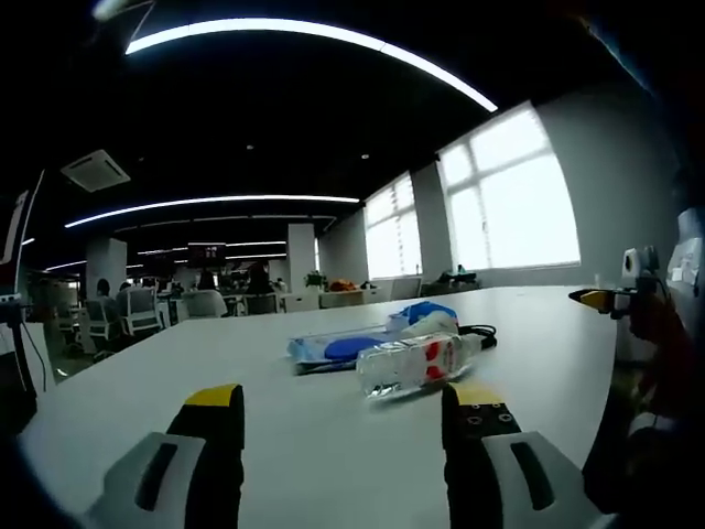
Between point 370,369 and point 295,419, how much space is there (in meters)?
0.10

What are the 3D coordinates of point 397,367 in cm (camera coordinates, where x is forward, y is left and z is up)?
(23.6, -5.2, -9.7)

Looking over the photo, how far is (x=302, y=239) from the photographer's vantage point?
17.017ft

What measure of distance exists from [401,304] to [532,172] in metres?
2.17

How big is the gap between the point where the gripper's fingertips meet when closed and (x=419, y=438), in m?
0.10

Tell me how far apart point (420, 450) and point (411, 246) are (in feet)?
12.64

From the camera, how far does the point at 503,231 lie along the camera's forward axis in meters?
2.21

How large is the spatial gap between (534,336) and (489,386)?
23.6cm

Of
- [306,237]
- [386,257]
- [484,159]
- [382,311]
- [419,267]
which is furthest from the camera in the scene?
[306,237]

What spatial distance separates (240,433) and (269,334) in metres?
0.58

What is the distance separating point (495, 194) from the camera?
225.7cm

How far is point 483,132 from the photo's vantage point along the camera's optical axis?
7.224ft

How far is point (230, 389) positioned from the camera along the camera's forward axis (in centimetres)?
9.1

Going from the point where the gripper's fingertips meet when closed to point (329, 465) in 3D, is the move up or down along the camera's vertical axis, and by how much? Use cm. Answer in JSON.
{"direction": "down", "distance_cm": 8.3}

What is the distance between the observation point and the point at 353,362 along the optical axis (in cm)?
34.4

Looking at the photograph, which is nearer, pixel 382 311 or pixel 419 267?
pixel 382 311

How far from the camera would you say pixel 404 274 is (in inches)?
158.35

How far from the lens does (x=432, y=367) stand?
24.0 centimetres

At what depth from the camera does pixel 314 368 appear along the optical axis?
332 mm

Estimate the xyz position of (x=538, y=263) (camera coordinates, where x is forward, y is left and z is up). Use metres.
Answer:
(1.827, -1.952, 0.146)

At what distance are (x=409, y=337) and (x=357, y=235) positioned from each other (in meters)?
5.14

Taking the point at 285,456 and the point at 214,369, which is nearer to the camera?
the point at 285,456

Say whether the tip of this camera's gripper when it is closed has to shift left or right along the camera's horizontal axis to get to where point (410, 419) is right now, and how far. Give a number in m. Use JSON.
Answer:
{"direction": "right", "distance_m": 0.059}

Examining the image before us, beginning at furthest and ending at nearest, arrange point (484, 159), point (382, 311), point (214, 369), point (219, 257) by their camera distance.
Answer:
point (219, 257)
point (484, 159)
point (382, 311)
point (214, 369)

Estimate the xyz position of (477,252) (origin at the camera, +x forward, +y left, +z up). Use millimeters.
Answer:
(2615, -1614, 315)

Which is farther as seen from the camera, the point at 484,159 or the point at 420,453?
the point at 484,159

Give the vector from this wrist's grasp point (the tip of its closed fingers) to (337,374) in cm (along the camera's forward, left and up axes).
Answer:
(19.2, 1.4, -8.7)
